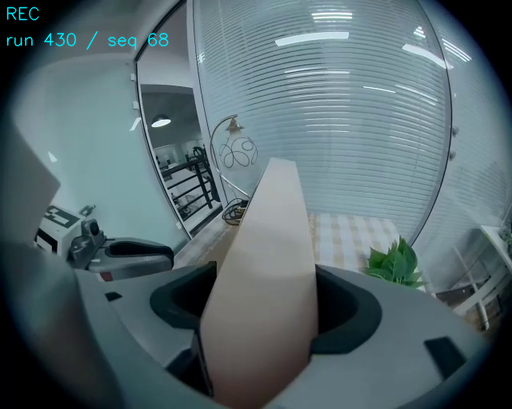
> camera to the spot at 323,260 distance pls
0.305 m.
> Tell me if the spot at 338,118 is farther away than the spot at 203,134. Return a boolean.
False
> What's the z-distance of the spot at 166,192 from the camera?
1.171 m.
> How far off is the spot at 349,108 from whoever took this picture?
0.290 m.
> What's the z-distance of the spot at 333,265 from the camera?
0.282 m.
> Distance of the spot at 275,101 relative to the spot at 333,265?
0.595 m.
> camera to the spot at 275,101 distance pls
0.380 m.
